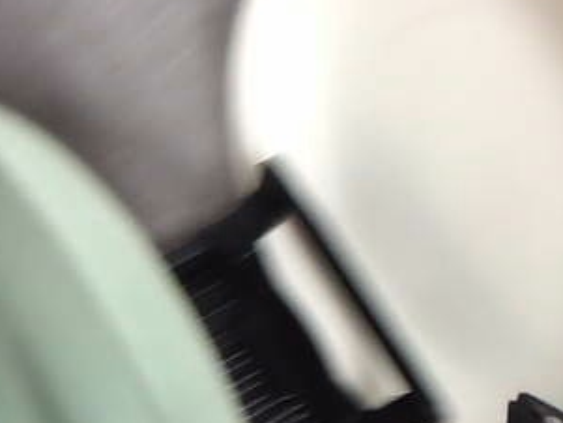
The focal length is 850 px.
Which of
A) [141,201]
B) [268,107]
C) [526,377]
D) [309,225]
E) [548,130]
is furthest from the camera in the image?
[141,201]

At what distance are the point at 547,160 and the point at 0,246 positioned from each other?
15.7 cm

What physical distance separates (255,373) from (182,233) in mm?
72

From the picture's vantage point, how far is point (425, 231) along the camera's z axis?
0.295 m

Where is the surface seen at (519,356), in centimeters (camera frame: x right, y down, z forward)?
(7.6, 4.7, 27.5)

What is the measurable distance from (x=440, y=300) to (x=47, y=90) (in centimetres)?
20.2

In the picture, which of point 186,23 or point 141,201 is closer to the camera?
point 141,201

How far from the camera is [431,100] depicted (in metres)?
0.275

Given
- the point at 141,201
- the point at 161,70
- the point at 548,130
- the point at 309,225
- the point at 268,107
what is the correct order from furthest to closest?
the point at 161,70, the point at 141,201, the point at 268,107, the point at 309,225, the point at 548,130

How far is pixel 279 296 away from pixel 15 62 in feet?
0.546

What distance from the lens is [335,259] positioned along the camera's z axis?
29.1 cm

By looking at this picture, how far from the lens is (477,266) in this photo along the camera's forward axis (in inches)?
11.05

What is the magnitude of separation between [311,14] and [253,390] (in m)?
0.146

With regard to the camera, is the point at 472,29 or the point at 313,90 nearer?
the point at 472,29

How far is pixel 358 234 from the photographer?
0.316 meters

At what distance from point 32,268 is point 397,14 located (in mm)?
135

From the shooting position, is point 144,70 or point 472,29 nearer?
point 472,29

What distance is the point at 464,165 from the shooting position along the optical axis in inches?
10.72

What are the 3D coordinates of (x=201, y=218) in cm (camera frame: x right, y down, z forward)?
(-3.5, 0.3, 37.0)

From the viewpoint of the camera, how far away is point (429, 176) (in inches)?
11.30

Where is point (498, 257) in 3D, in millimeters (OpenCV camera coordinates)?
(68, 15, 272)

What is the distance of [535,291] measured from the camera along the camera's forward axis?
0.861 feet

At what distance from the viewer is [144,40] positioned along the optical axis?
15.69 inches
